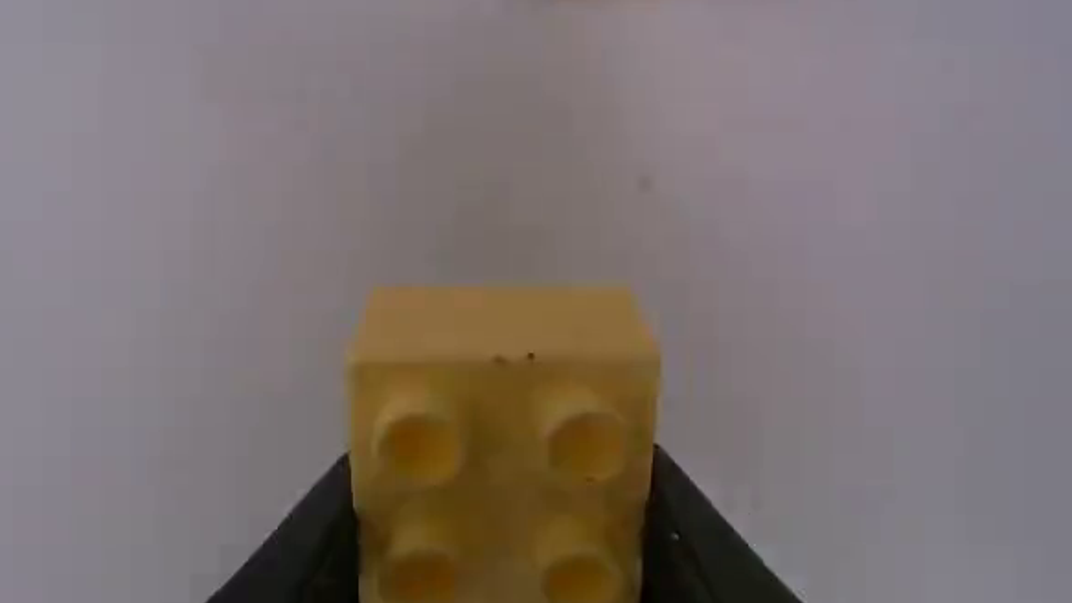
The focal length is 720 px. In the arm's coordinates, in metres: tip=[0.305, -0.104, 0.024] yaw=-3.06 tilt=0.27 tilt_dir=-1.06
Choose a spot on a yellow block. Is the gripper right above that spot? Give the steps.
Yellow block: at (502, 333)
Where the gripper would land: (503, 488)
Offset right in the picture ≈ 0.001 m
Offset up in the picture ≈ 0.025 m
Picture right, in the arm's axes = (cos(yaw), sin(yaw)) = (cos(-3.06), sin(-3.06)) = (-0.997, -0.082)
Picture up, in the arm's axes = (-sin(yaw), cos(yaw)) = (0.082, -0.997)
Move = offset right × picture right + offset up × picture up = 0.001 × (-0.997, -0.082) + 0.025 × (0.082, -0.997) = (0.001, -0.025) m
Goal = tip + move = (0.305, -0.104) + (0.001, -0.025) = (0.306, -0.129) m
Length of the move = √(0.001² + (-0.025)²) = 0.025 m
Lined up (within 0.02 m)? 0.025 ≥ 0.02, so no
